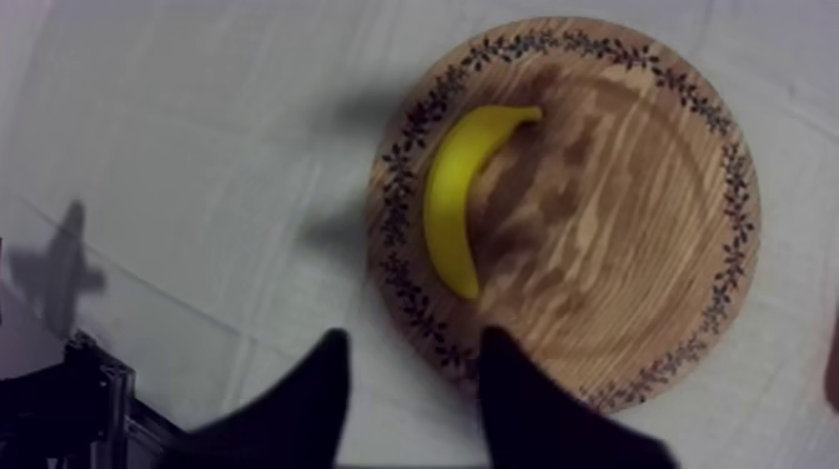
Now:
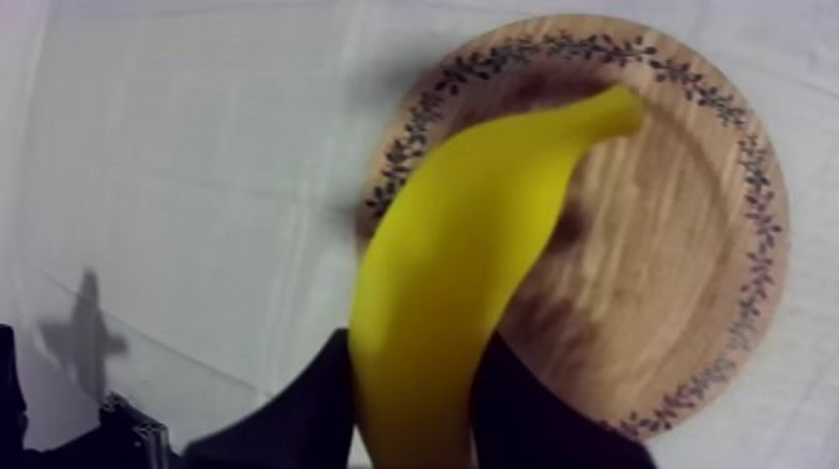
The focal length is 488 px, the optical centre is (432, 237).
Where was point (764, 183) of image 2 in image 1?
[742, 186]
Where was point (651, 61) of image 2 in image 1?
[653, 68]
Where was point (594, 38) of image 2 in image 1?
[607, 41]
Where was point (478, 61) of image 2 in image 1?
[503, 45]
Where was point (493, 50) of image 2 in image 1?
[517, 38]
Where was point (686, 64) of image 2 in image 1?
[683, 75]
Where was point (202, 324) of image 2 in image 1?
[192, 264]
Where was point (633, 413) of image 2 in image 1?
[611, 383]
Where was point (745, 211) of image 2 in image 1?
[724, 208]
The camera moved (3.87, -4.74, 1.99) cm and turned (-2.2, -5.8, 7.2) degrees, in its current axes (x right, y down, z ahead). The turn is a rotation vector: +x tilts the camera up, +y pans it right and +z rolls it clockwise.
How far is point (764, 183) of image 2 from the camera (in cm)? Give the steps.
Match in image 1: (742, 186)
Lens distortion: too large to triangulate
Depth: about 27.3 cm
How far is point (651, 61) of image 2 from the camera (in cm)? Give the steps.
Match in image 1: (653, 68)
Lens distortion: too large to triangulate
Depth: about 28.8 cm
